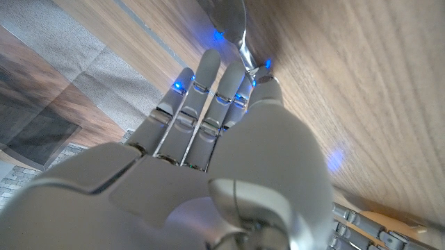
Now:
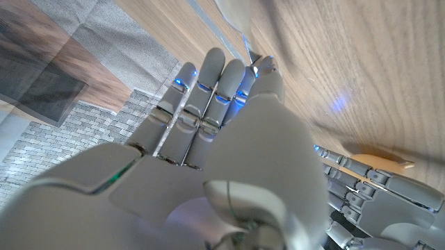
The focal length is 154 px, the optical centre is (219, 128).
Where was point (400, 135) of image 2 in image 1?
[403, 199]
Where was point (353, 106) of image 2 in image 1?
[347, 165]
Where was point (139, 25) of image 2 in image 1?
[137, 72]
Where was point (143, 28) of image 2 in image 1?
[141, 75]
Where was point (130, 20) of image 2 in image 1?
[130, 67]
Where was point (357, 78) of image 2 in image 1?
[346, 142]
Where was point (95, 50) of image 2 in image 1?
[93, 94]
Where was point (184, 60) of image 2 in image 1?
hidden
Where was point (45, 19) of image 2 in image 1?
[48, 69]
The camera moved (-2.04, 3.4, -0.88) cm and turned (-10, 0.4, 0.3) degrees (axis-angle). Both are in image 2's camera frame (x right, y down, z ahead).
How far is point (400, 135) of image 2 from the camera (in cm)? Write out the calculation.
In image 1: (403, 199)
Lens distortion: small, but non-square pixels can throw off triangulation
Depth ≈ 19.7 cm
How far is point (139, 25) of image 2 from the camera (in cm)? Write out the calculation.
In image 1: (137, 72)
Lens distortion: small, but non-square pixels can throw off triangulation
Depth ≈ 40.1 cm
